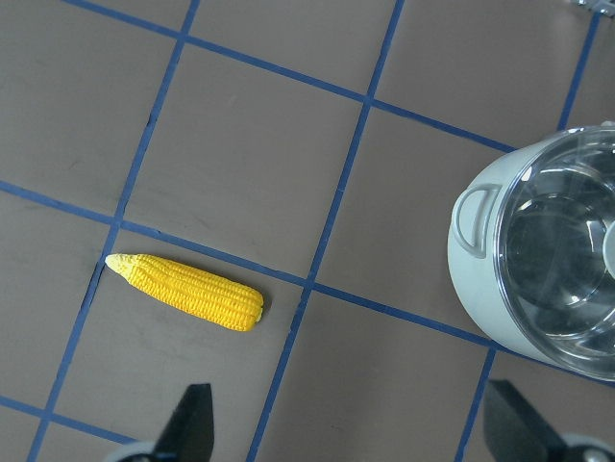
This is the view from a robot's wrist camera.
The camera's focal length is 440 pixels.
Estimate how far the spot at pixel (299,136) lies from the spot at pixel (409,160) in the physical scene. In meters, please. About 0.14 m.
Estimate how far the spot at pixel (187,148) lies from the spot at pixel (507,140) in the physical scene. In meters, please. About 0.40 m.
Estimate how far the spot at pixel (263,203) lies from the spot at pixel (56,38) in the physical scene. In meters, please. About 0.32 m.
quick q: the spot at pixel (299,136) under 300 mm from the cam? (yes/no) No.
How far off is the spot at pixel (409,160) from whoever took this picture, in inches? About 22 in.
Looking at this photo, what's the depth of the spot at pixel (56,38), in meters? About 0.53 m.
